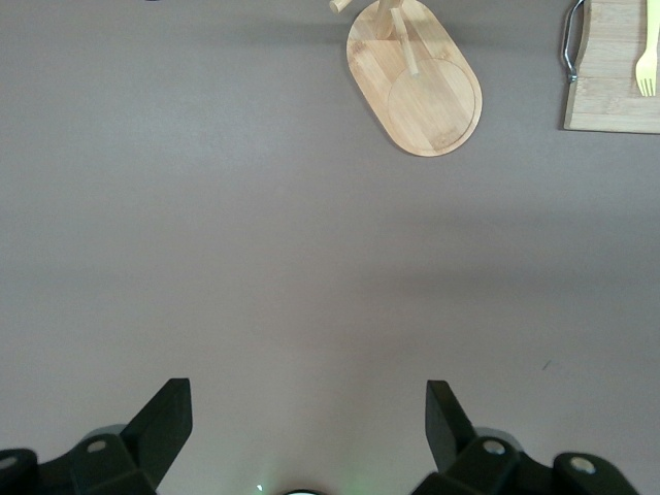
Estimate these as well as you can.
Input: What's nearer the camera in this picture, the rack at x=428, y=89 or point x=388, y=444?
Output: the rack at x=428, y=89
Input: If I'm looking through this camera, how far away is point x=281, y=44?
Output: 53.8 cm
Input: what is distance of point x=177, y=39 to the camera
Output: 53.8 cm
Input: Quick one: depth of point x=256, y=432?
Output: 66.6 cm
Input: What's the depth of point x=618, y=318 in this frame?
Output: 61.5 cm
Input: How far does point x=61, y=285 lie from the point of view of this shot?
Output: 61.4 cm
